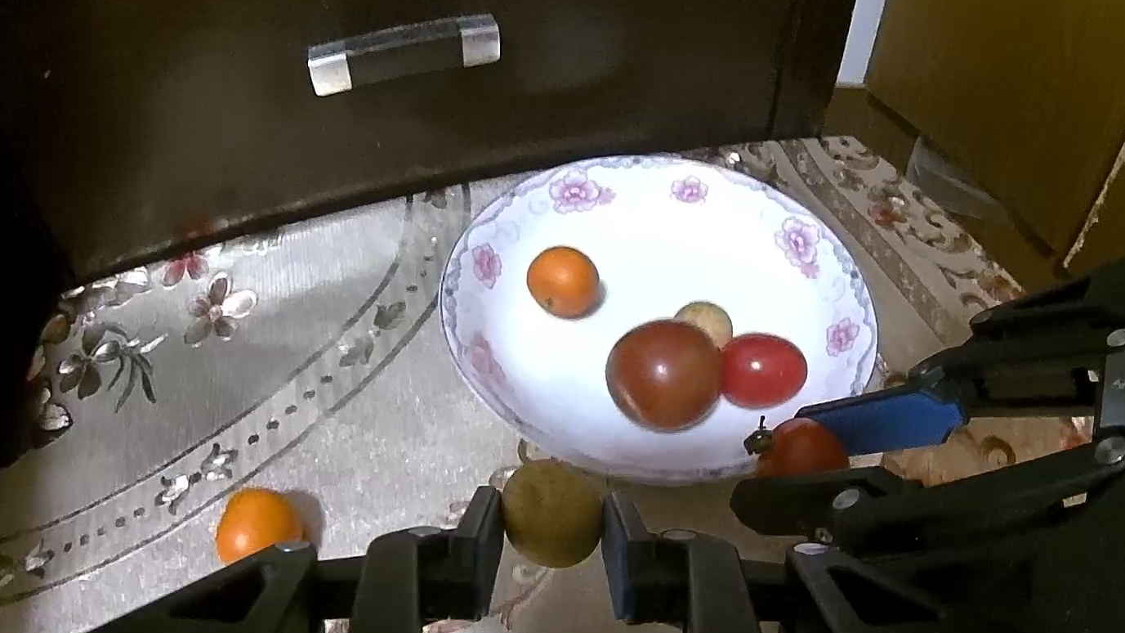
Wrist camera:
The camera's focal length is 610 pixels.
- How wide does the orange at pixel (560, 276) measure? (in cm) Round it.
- About 3cm.
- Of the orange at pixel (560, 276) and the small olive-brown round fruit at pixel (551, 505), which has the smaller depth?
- The small olive-brown round fruit.
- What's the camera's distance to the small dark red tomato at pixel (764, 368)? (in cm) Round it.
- About 22cm.
